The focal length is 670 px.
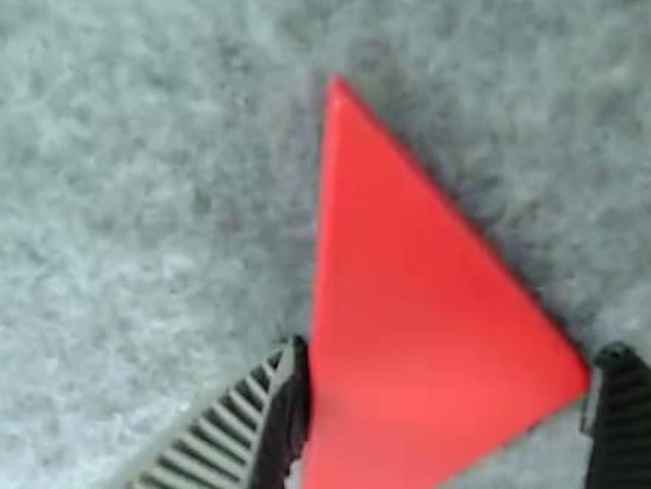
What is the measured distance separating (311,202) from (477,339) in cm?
3.5

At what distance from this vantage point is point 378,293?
0.11m

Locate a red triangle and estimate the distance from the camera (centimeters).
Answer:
(409, 350), 11.1 centimeters

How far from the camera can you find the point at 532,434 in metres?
0.13

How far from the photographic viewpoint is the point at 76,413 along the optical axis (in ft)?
0.43

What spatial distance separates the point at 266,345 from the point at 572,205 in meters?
0.06

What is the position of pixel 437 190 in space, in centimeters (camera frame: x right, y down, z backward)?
(1.7, -0.8, -10.1)

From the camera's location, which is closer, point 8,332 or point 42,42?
point 42,42

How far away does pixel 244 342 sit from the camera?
0.12 meters

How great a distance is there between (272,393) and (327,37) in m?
0.05

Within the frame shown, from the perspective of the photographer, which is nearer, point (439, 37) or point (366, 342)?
point (439, 37)

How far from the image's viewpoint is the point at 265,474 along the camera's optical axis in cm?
9.4

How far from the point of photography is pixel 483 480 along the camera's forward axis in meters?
0.14

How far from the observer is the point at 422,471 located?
12.3cm

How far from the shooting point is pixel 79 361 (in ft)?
0.41

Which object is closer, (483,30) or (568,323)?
(483,30)

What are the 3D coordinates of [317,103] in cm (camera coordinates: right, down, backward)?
(-0.1, -2.0, -9.7)

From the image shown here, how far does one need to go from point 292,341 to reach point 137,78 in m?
0.05
